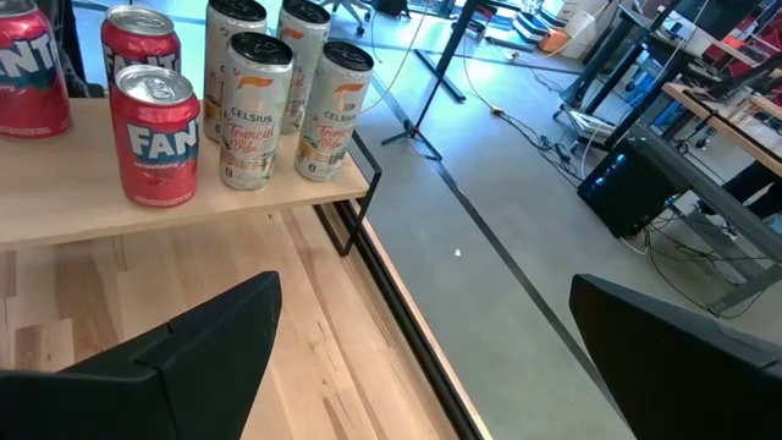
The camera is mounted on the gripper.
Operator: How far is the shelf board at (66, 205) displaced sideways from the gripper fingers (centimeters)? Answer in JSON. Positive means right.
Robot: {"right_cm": -30.8}
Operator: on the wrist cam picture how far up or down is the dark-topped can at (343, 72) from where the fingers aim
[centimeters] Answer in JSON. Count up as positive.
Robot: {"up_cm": 5.6}
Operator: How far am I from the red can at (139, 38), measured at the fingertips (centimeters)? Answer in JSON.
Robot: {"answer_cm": 39.7}
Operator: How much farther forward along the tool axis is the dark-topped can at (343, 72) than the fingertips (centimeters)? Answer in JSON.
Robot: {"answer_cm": 31.9}
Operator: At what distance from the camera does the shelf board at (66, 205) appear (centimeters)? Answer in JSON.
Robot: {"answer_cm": 35.1}
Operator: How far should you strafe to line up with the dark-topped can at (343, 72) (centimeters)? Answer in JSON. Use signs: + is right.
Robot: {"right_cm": -6.5}
